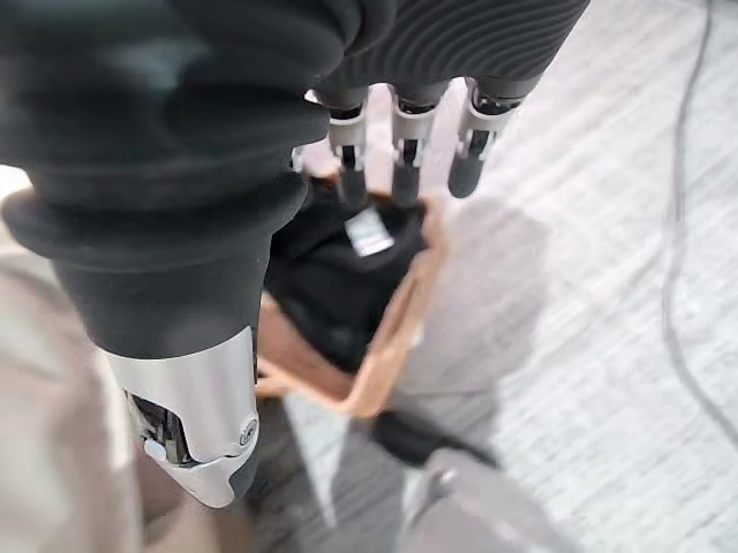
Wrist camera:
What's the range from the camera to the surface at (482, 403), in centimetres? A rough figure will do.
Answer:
~57 centimetres.
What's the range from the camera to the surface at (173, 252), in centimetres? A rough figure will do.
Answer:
~5 centimetres.
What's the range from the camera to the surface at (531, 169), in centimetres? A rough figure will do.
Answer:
~70 centimetres.
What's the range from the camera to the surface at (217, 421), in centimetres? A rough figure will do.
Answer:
~8 centimetres.
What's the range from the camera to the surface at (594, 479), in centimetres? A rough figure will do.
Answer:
~49 centimetres.
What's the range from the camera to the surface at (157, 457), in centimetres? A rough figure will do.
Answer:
~8 centimetres.
